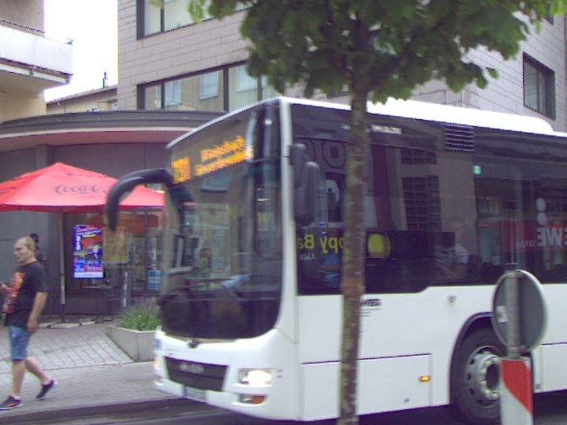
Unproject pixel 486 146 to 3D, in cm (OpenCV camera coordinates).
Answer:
(205, -64, 770)

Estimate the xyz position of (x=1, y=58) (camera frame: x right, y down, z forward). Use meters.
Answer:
(-6.66, -3.48, 17.42)

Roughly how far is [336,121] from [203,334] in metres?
4.41

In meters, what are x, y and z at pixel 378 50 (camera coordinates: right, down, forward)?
(0.50, -0.82, 4.00)

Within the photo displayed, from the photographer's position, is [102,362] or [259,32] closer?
[259,32]

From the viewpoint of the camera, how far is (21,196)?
12189 millimetres

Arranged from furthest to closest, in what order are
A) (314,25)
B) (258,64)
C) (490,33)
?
(258,64) → (314,25) → (490,33)

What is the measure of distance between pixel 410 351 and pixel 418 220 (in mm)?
1175

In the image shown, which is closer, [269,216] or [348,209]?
[348,209]

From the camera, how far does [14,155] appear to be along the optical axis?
58.5 feet

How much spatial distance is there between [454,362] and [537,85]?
84.7ft

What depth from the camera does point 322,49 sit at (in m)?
3.64

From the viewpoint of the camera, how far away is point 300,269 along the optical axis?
6.34 metres

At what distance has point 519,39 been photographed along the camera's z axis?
3.69 metres

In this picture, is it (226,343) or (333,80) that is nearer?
(333,80)

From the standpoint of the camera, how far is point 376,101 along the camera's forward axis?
4.04m

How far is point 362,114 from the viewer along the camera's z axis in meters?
3.64

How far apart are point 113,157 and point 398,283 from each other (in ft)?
37.6

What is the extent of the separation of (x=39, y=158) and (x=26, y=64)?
334 cm

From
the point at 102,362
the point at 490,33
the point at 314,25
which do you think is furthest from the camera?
the point at 102,362

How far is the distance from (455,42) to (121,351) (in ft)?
30.6

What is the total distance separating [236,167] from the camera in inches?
297

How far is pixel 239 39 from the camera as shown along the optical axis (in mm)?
4316
